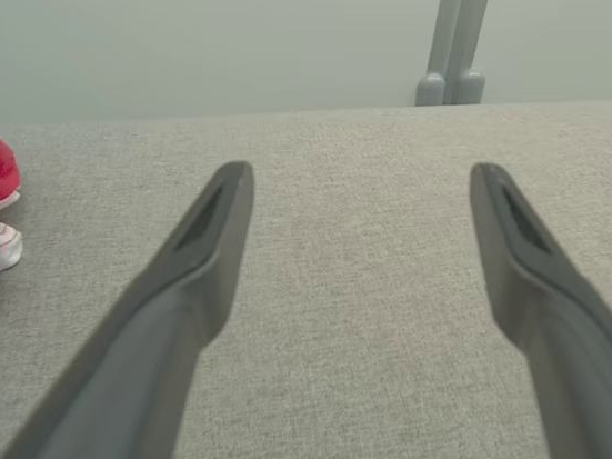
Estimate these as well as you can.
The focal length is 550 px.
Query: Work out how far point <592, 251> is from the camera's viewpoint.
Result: 0.275 meters
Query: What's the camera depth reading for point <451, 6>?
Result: 0.647 meters
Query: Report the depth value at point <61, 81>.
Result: 0.635 meters
